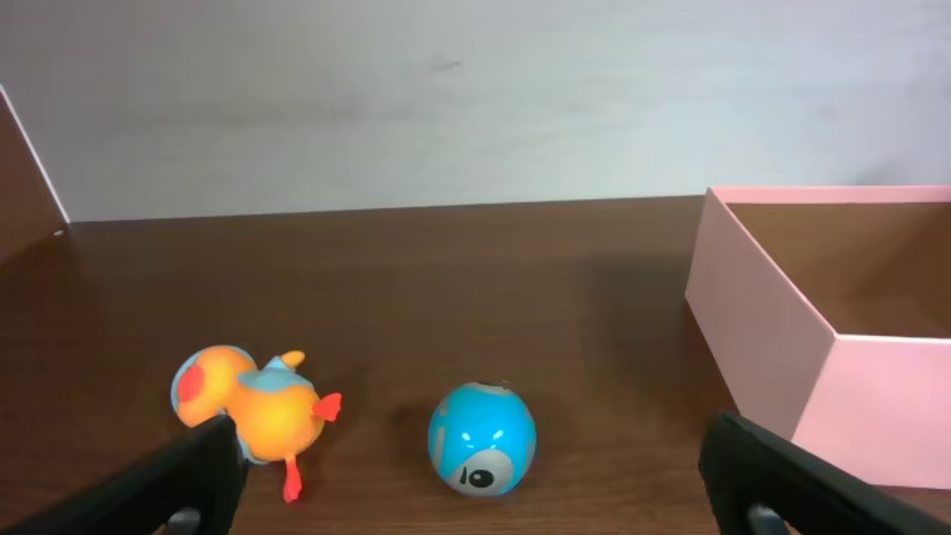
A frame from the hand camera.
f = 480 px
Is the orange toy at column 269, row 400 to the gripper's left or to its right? Pretty sure it's left.
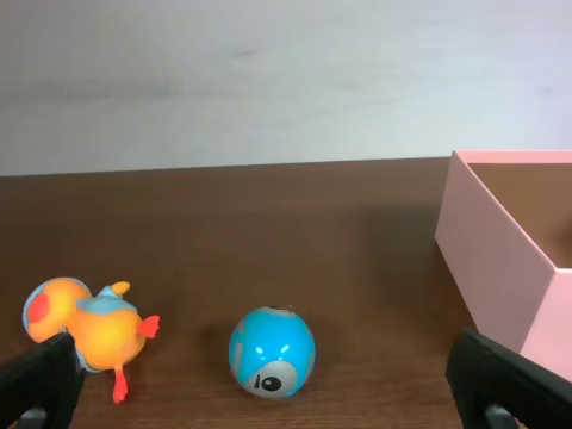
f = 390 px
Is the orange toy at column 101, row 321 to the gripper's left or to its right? Pretty sure it's left.
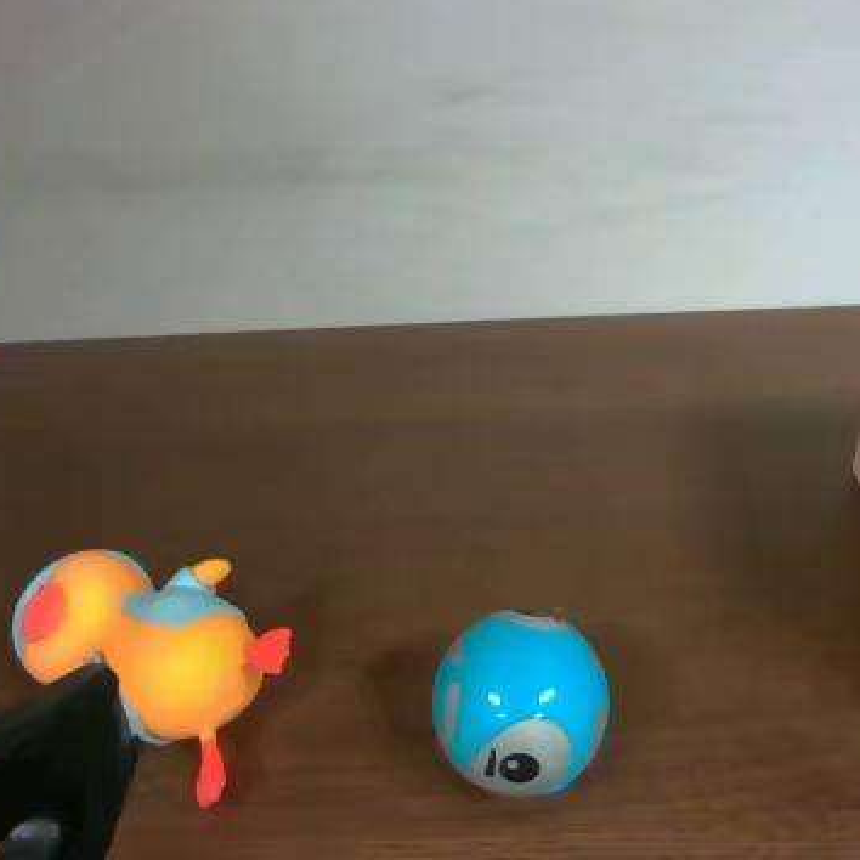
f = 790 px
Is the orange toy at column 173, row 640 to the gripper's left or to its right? Pretty sure it's left.
